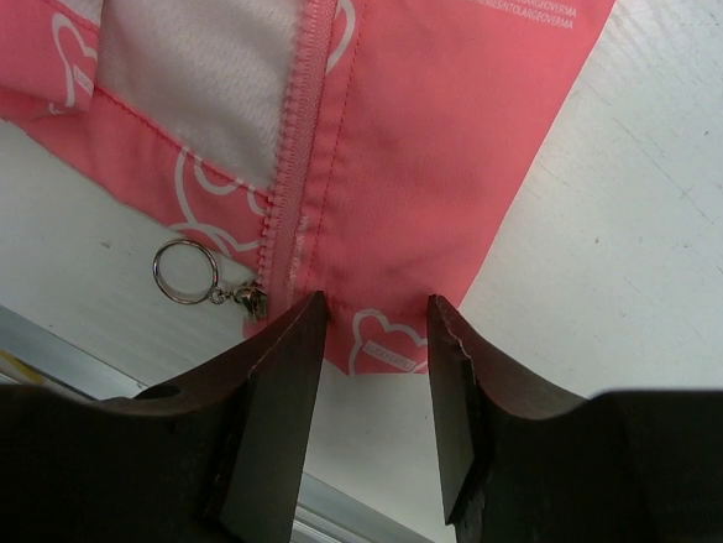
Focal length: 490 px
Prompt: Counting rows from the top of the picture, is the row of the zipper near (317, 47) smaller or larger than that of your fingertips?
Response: smaller

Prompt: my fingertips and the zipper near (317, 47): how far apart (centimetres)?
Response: 7.6

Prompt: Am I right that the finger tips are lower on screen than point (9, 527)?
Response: no

